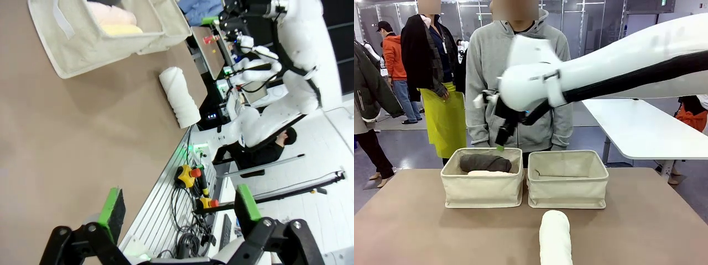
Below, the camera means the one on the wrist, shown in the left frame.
(1) how wide is the white towel at [180, 96], more than 90mm? Reply YES or NO.
Solution: NO
(2) How much length does the white towel at [180, 96] have?
Solution: about 207mm
(3) Looking at this photo, what's the depth of the white towel at [180, 96]?
Solution: about 657mm
